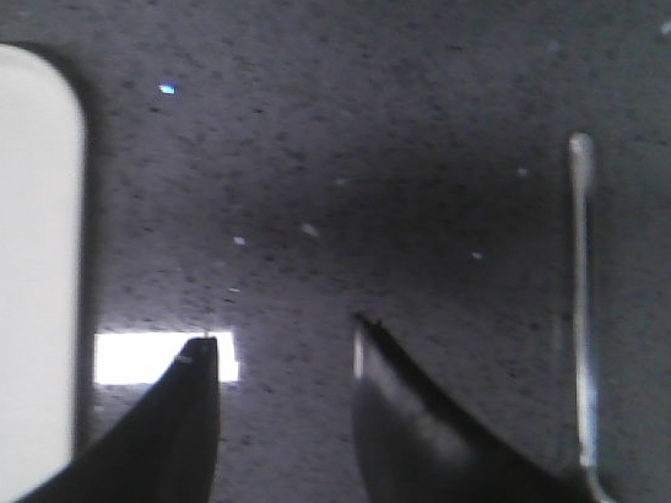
Q: side-to-side offset of the spoon at column 582, row 301 from fingertips
[1] left by 118 mm
[2] right by 118 mm
A: 2
Q: From the camera, how far is the spoon at column 582, row 301?
[1] 150 mm
[2] 243 mm
A: 2
